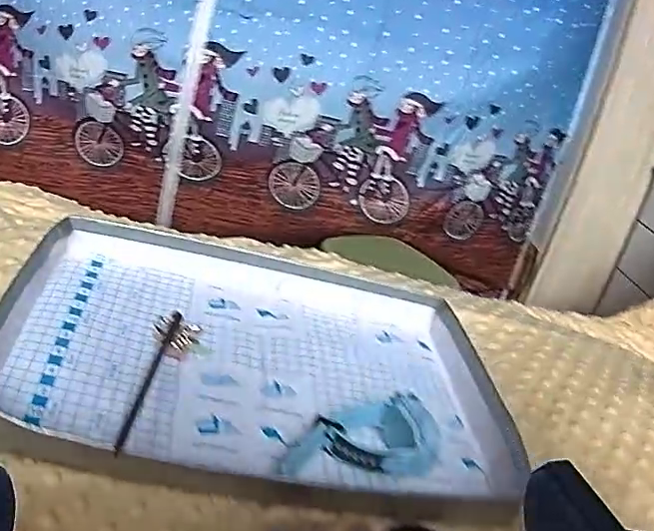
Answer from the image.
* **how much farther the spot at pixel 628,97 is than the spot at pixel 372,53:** 19.4 cm.
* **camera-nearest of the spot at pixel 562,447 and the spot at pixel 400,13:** The spot at pixel 562,447.
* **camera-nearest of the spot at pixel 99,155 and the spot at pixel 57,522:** The spot at pixel 57,522.
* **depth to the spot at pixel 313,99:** 105.7 cm.
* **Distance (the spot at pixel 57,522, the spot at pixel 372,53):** 95.1 cm.
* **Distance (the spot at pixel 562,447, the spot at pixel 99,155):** 93.9 cm.
